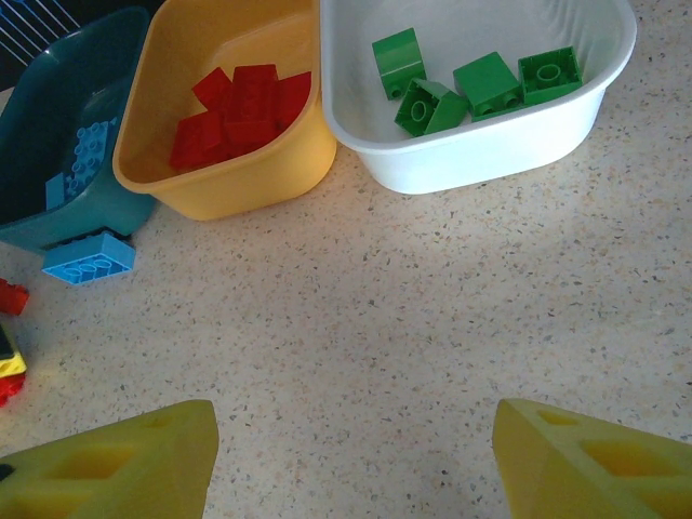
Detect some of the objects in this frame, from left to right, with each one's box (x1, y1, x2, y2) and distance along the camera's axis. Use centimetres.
teal plastic bin: [0, 8, 155, 254], 46.3 cm
red toy brick: [0, 278, 29, 316], 36.6 cm
yellow toy brick: [0, 324, 27, 378], 30.9 cm
blue toy brick: [42, 232, 135, 285], 32.8 cm
blue toy brick: [45, 173, 65, 210], 37.3 cm
blue toy brick: [71, 121, 110, 184], 34.9 cm
orange plastic bin: [114, 0, 336, 221], 40.2 cm
red toy brick: [170, 111, 232, 170], 34.1 cm
red toy brick: [192, 67, 234, 110], 35.9 cm
red toy brick: [224, 65, 278, 146], 30.9 cm
red toy brick: [276, 71, 311, 132], 31.6 cm
white plastic bin: [321, 0, 637, 194], 32.8 cm
green toy brick: [372, 28, 426, 99], 30.1 cm
green toy brick: [395, 79, 469, 136], 27.7 cm
green toy brick: [453, 52, 522, 121], 27.3 cm
green toy brick: [519, 46, 583, 105], 26.1 cm

